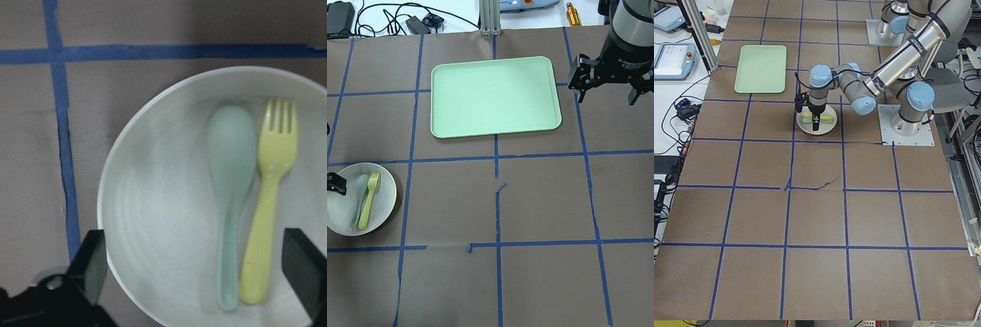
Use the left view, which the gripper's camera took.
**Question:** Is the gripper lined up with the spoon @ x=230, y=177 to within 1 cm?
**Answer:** No.

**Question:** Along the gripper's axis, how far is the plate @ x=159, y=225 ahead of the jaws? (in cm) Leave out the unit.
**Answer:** 8.0

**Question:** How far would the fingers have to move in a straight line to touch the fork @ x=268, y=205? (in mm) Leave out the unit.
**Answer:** 92

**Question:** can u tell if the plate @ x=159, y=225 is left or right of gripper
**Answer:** left

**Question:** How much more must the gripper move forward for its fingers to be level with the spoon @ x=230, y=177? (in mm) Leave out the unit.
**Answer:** 72

